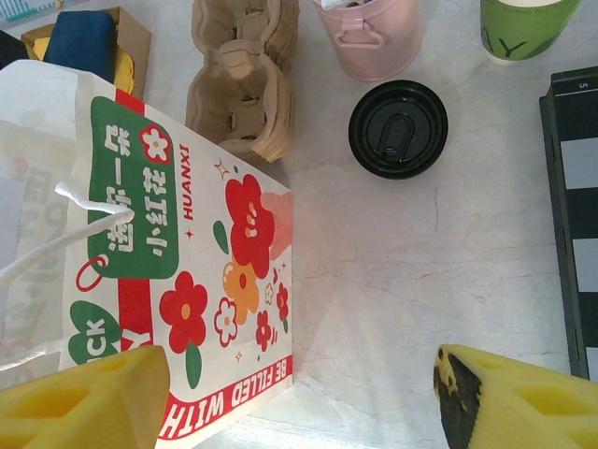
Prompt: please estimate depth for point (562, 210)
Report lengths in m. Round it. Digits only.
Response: 0.29

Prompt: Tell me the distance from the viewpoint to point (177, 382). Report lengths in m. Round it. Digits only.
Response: 0.20

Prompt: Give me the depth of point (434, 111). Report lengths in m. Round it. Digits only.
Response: 0.33

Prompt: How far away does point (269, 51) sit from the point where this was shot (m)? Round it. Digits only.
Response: 0.37

